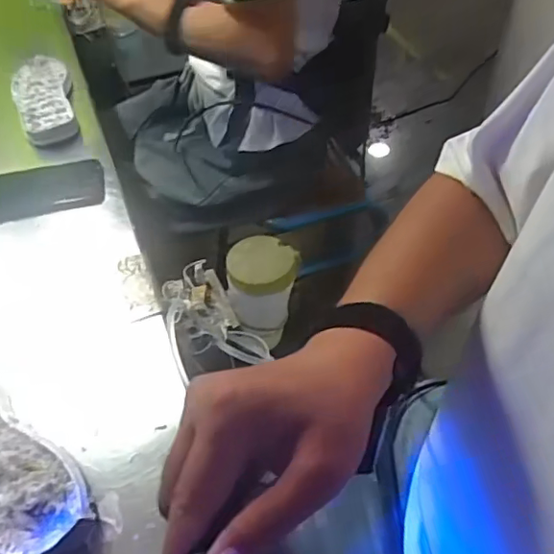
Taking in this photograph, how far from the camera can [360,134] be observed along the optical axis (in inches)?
60.27

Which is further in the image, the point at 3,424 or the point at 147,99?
the point at 147,99

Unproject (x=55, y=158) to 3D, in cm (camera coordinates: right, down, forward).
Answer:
(-27.7, -14.7, 69.7)

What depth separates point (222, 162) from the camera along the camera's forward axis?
33.15 inches

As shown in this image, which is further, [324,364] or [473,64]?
[473,64]

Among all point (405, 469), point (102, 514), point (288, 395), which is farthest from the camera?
point (405, 469)

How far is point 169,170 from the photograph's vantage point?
34.96 inches

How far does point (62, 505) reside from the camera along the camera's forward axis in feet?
1.33

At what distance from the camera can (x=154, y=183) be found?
0.86 m

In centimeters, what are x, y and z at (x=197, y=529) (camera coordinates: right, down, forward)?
(-3.5, 11.1, 24.3)

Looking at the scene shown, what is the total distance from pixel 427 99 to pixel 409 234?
5.949ft

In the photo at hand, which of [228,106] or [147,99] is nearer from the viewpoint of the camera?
[228,106]

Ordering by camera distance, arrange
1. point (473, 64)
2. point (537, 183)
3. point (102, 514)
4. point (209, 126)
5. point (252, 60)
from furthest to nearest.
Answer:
point (473, 64) → point (209, 126) → point (252, 60) → point (102, 514) → point (537, 183)

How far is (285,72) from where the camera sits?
0.74m

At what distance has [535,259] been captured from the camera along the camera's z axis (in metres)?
0.33

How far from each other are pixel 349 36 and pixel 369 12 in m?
0.08

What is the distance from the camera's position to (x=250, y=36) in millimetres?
657

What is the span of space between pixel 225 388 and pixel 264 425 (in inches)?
0.97

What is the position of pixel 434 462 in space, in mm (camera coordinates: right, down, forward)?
(110, 130, 393)

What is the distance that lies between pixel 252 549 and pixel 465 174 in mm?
283

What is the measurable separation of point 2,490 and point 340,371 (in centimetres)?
29.2

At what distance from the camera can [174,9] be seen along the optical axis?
641mm

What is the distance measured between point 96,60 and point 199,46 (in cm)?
54.0
